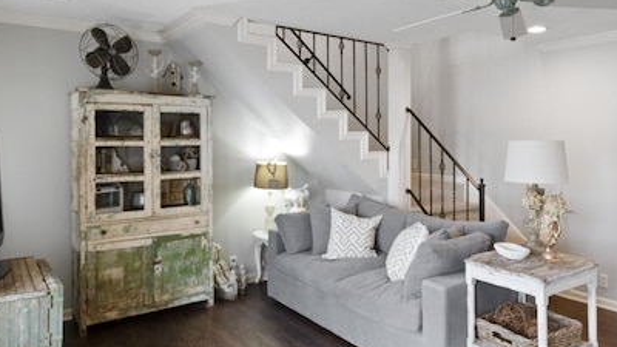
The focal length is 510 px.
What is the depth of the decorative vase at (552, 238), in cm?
303.5
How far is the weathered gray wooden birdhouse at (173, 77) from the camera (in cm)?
480.9
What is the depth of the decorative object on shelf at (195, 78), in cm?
466.0
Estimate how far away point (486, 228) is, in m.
3.572
